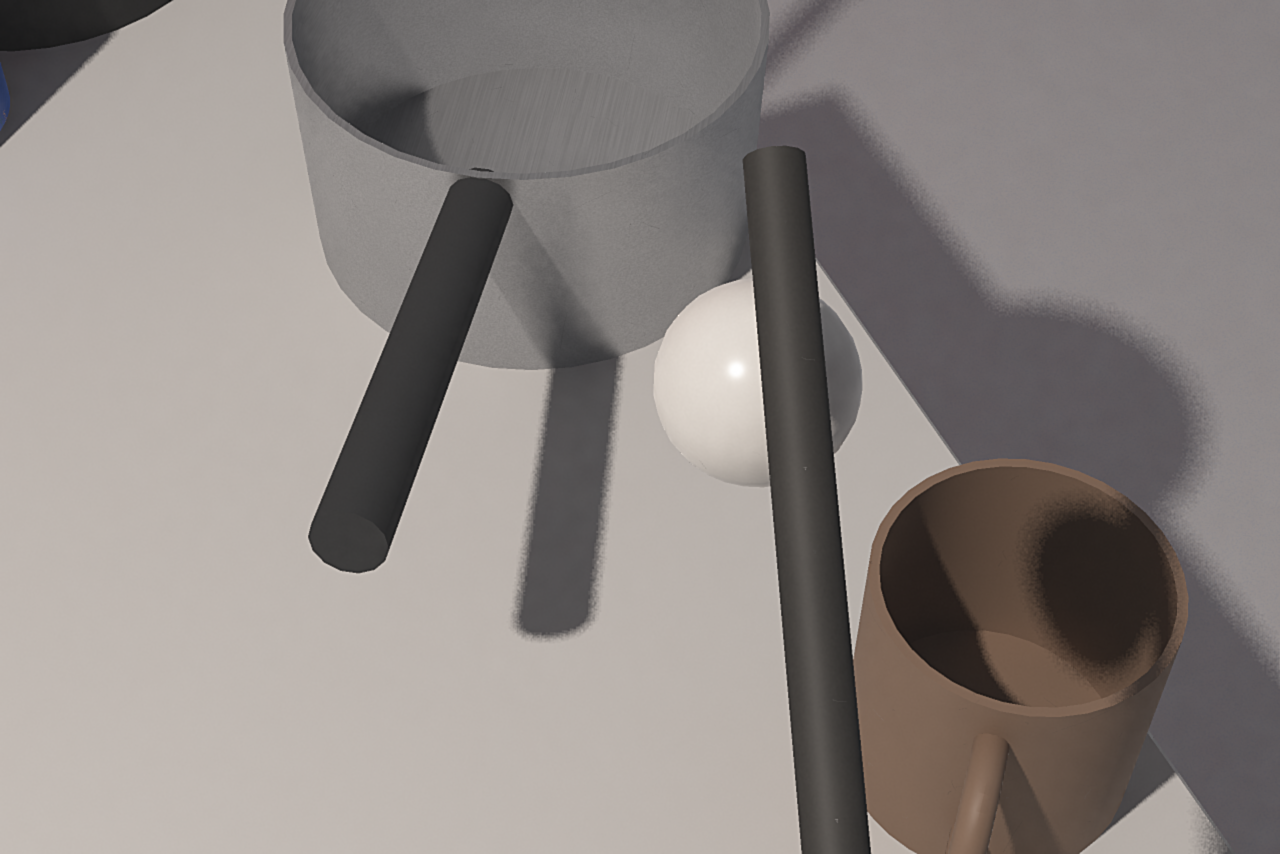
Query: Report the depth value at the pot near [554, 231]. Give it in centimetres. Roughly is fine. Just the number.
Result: 69
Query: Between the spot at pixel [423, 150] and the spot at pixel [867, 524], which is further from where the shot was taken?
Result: spot at pixel [423, 150]
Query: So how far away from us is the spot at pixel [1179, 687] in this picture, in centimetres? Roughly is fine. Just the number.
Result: 155
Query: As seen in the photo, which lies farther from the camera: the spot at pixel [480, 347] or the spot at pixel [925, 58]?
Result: spot at pixel [925, 58]
